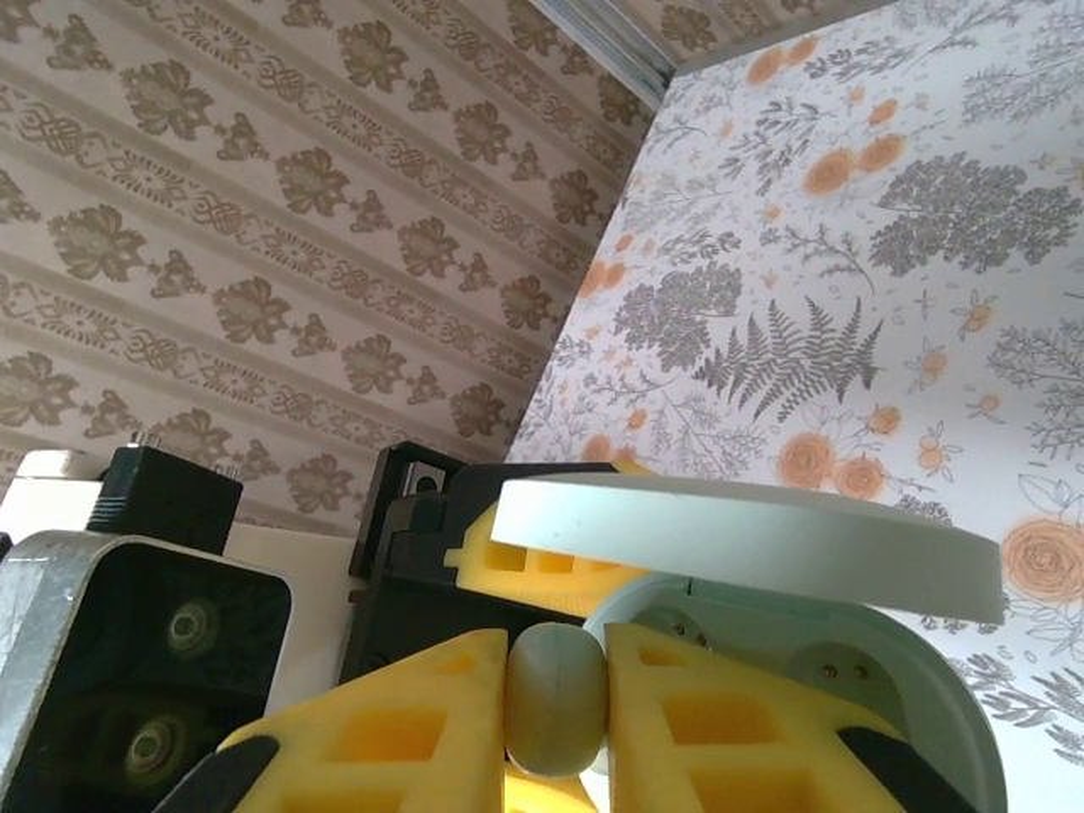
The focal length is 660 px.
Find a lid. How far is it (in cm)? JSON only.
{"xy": [746, 542], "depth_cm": 6.0}
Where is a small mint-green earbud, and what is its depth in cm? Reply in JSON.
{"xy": [556, 696], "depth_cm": 8.1}
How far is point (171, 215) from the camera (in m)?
0.600
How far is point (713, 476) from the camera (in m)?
0.498
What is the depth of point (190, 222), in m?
0.608
